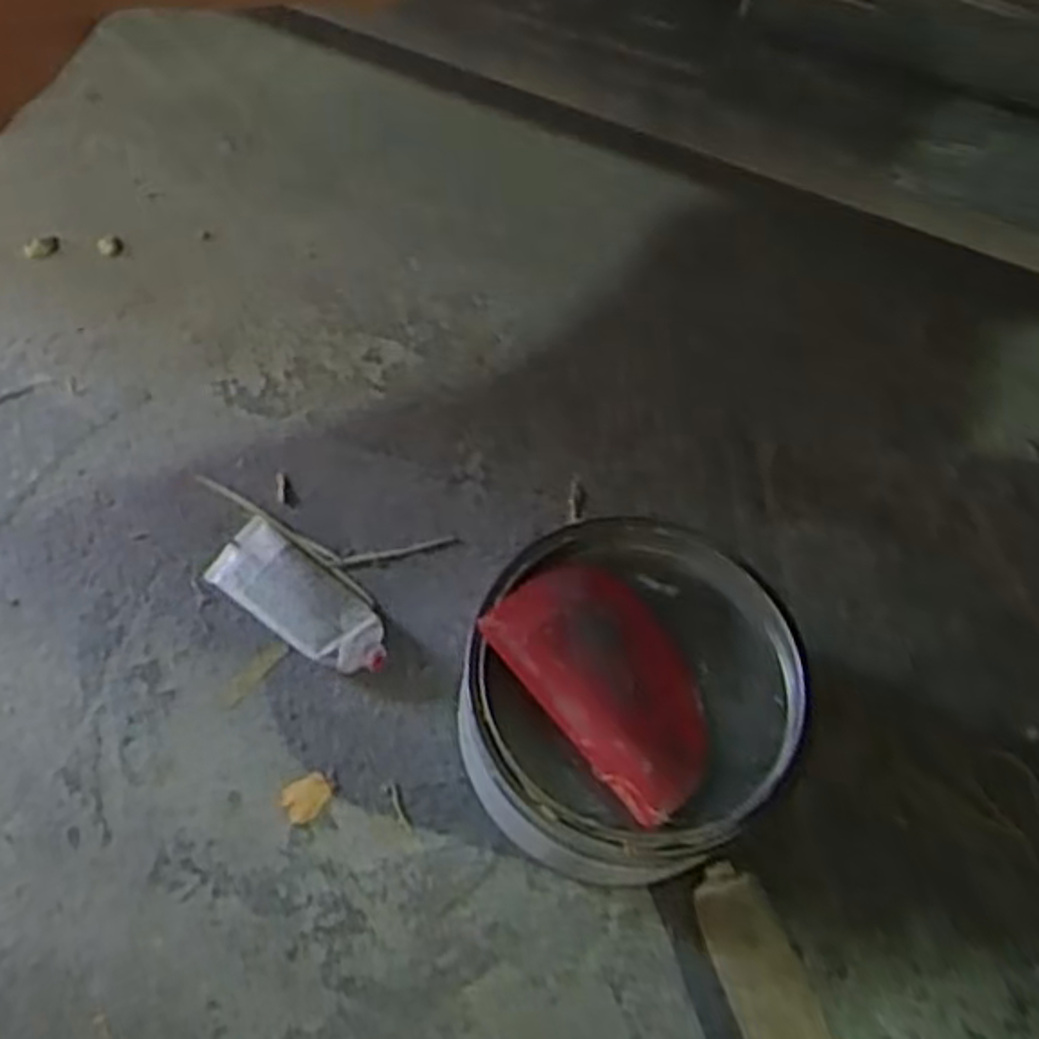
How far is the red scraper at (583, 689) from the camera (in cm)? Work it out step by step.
Endpoints: (527, 578), (699, 787)
True size ≈ 12.2 cm
Size in the image = sqrt((699 - 527)^2 + (787 - 578)^2) = 271 px
Focal length ≈ 1080 px
Distance from the camera = focal length * true size / size in the image = 1080 * 12.2 / 271 = 48.6 cm
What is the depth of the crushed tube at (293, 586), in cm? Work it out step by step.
Endpoints: (228, 541), (381, 659)
True size ≈ 10.7 cm
Size in the image = sqrt((381 - 228)^2 + (659 - 541)^2) = 193 px
Distance from the camera = focal length * true size / size in the image = 1080 * 10.7 / 193 = 59.9 cm
